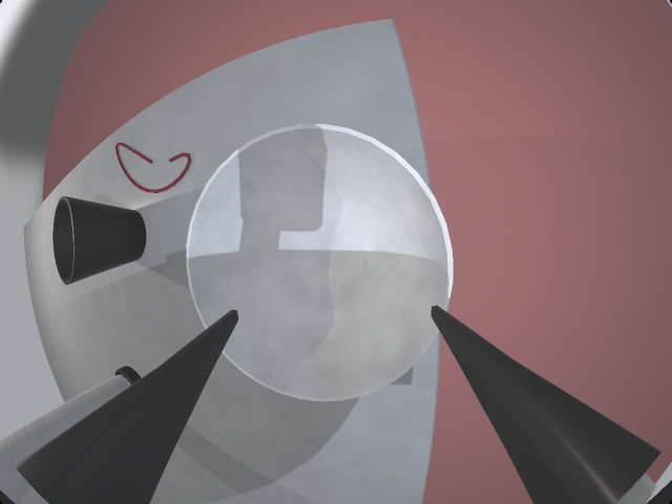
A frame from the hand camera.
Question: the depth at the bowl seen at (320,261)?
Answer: 19.6 cm.

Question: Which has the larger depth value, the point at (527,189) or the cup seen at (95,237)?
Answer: The point at (527,189).

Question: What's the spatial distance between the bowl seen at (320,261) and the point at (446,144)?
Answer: 99.6 cm.

